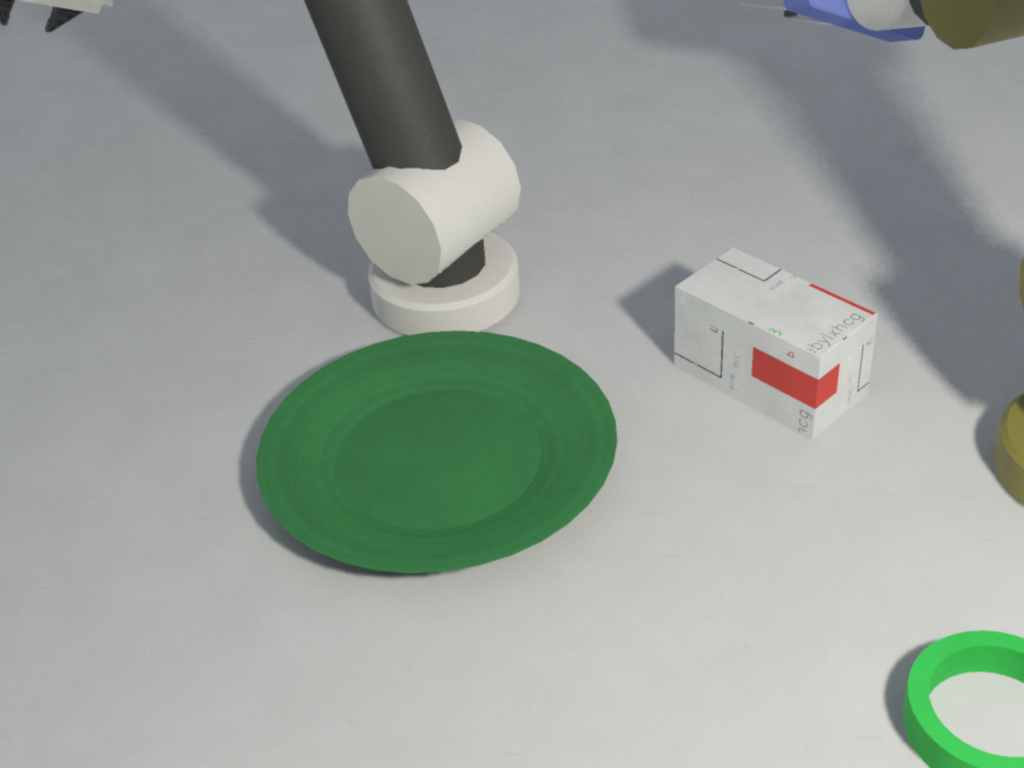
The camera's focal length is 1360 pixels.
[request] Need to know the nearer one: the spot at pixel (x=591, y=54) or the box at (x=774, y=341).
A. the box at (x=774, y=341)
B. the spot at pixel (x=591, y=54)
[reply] A. the box at (x=774, y=341)
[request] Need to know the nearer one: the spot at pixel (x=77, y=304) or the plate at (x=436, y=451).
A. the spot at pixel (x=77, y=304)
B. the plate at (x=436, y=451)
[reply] B. the plate at (x=436, y=451)
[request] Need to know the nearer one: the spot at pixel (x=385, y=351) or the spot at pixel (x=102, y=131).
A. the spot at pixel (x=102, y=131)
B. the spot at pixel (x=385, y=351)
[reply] B. the spot at pixel (x=385, y=351)
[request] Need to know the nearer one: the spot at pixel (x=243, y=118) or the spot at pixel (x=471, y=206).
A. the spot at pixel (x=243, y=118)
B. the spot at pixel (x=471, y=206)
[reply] B. the spot at pixel (x=471, y=206)
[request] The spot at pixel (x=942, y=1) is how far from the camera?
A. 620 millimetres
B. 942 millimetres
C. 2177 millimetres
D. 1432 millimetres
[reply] B. 942 millimetres
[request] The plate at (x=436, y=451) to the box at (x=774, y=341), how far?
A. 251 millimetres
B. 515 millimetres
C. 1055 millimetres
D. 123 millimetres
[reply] A. 251 millimetres
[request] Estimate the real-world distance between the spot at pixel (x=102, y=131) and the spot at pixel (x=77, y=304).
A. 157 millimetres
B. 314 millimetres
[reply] B. 314 millimetres
